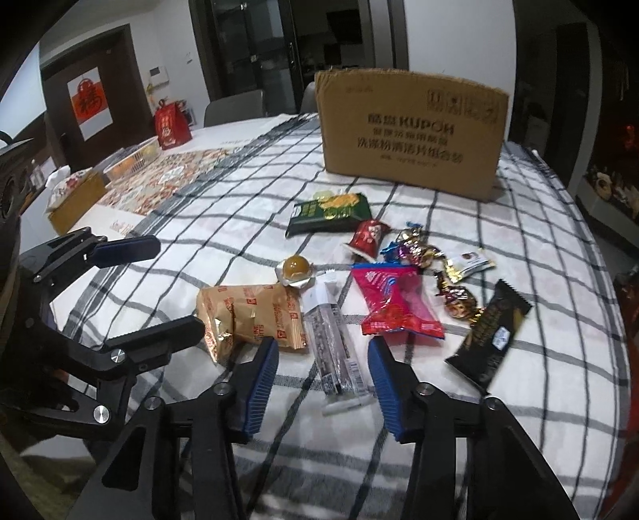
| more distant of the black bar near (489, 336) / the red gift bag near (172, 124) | the red gift bag |
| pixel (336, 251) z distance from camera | 23.5 centimetres |
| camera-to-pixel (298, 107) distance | 148.3 centimetres |
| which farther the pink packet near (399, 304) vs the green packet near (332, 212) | the green packet |
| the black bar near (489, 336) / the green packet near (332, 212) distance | 18.7 centimetres |
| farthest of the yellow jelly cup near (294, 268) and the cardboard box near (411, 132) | the cardboard box |
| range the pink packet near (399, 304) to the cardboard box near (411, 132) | 21.4 centimetres |
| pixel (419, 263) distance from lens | 20.1 centimetres |
